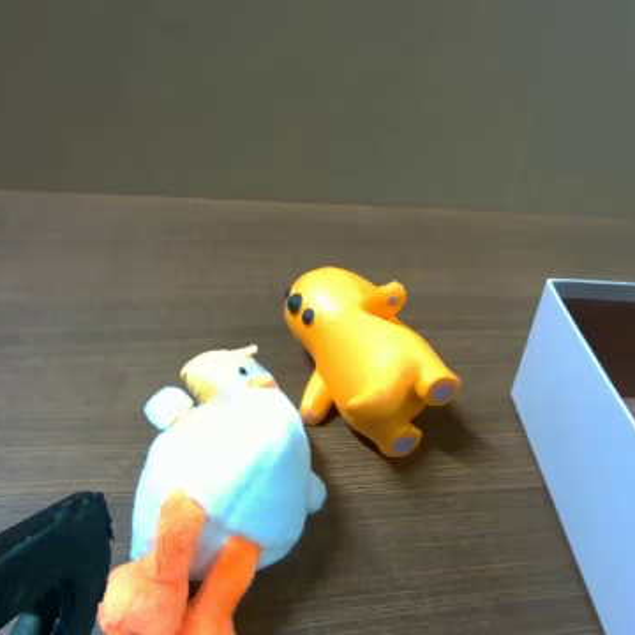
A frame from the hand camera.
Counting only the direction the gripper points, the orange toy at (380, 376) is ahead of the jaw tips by 8 inches.
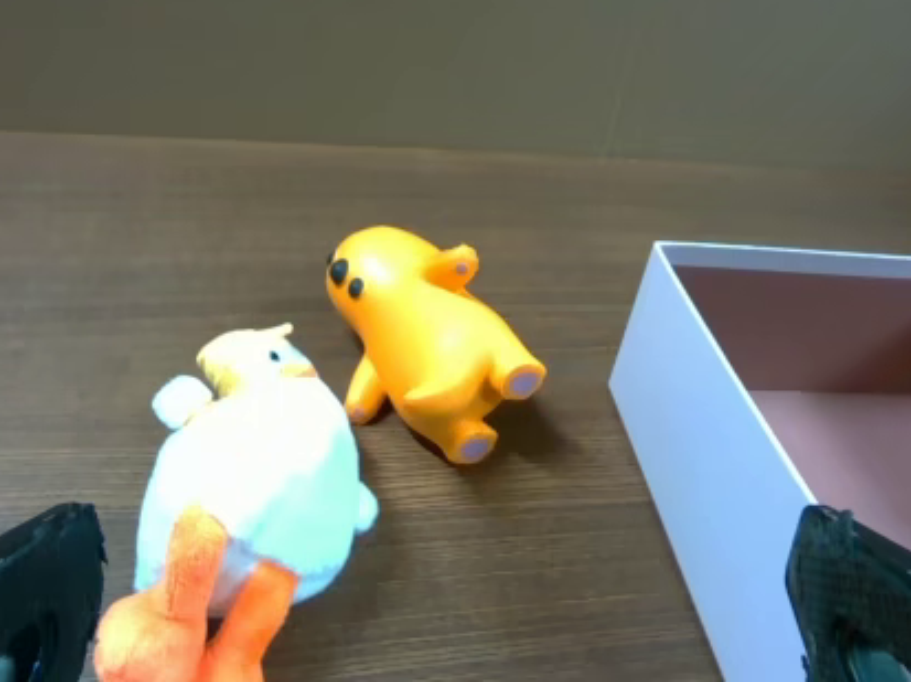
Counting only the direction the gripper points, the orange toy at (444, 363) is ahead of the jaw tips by 8 inches.
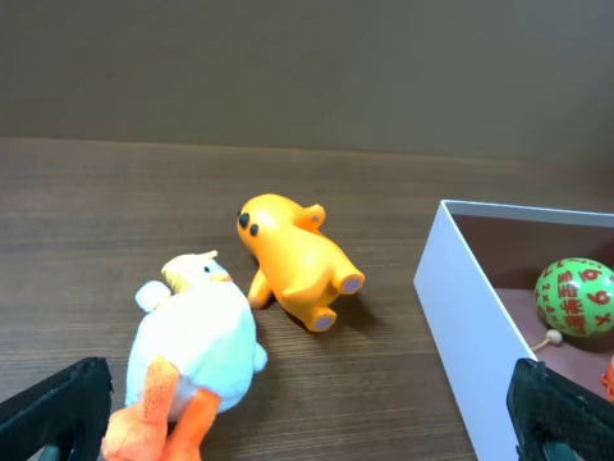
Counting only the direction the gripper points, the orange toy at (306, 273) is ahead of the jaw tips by 8 inches.
